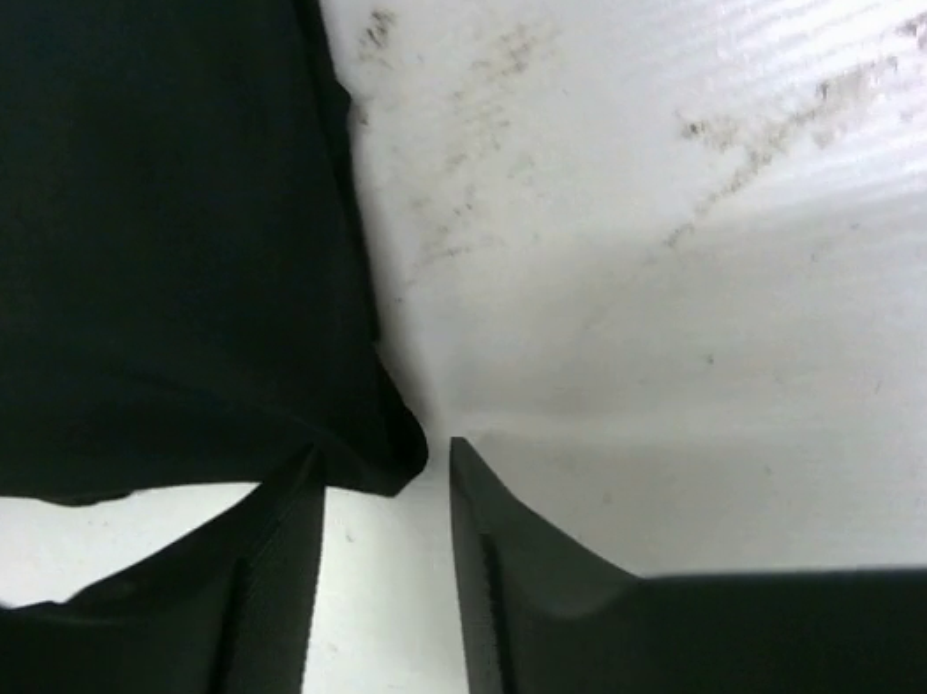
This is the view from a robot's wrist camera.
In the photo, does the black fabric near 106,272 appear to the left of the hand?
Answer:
yes
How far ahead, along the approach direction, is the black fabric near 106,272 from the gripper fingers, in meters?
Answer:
0.067
